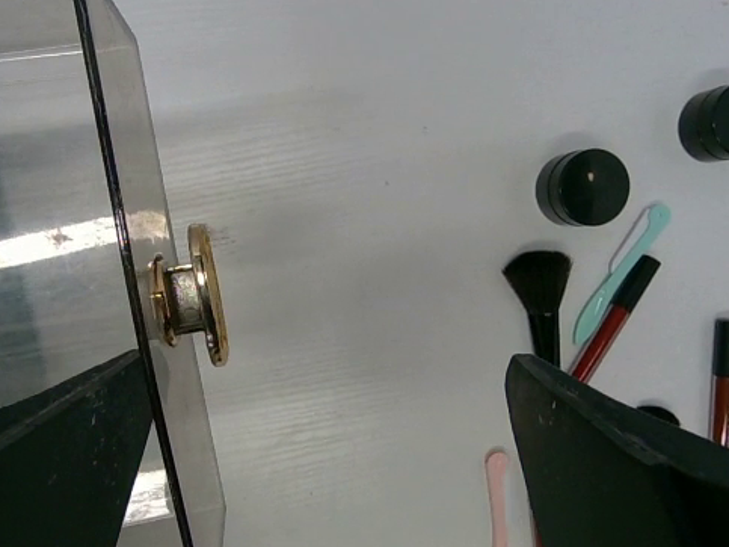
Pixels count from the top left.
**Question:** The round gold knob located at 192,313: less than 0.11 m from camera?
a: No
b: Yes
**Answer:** a

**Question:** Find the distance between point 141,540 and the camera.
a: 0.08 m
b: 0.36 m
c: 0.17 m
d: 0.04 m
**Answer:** b

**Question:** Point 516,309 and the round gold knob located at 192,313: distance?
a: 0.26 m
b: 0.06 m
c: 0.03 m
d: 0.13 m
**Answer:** a

